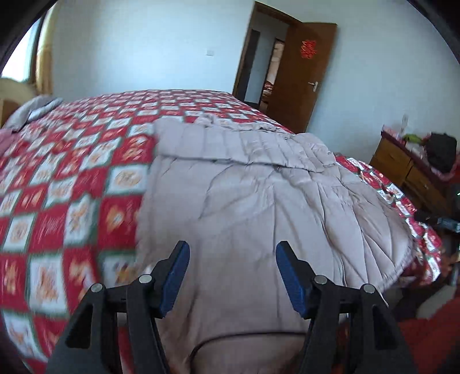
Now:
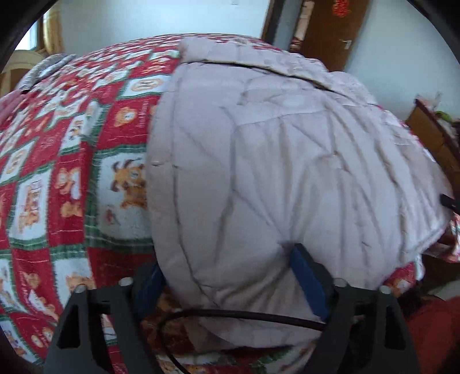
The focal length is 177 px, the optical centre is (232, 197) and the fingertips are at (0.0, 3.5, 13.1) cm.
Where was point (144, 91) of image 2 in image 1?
[126, 187]
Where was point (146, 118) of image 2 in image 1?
[131, 225]
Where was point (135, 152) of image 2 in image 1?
[128, 258]
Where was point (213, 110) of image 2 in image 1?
[180, 227]
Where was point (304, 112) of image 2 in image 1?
[253, 214]
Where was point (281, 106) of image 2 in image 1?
[233, 214]
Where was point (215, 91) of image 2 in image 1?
[182, 201]
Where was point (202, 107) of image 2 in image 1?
[173, 221]
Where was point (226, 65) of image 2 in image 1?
[193, 161]
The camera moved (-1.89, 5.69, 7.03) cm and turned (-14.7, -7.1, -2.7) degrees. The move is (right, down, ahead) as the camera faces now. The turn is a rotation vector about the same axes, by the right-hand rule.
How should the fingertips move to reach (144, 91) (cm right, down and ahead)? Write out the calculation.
In image 1: (126, 187)
Lens distortion: too large to triangulate
Depth by eye ~ 17.9 cm
Right of the camera ~ -11.5 cm
Down from the camera ~ -13.9 cm
From the fingertips = (right, down, depth) - fingertips = (-11.5, -13.9, 17.9) - (0.0, 3.5, 13.1) = (-11.5, -17.4, 4.8) cm
Between the fingers? no
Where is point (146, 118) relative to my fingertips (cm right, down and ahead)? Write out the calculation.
In image 1: (131, 225)
Lens distortion: too large to triangulate
Depth by eye ~ 15.7 cm
Right of the camera ~ -9.1 cm
Down from the camera ~ -8.4 cm
From the fingertips = (right, down, depth) - fingertips = (-9.1, -8.4, 15.7) - (0.0, 3.5, 13.1) = (-9.1, -11.9, 2.6) cm
Between the fingers? no
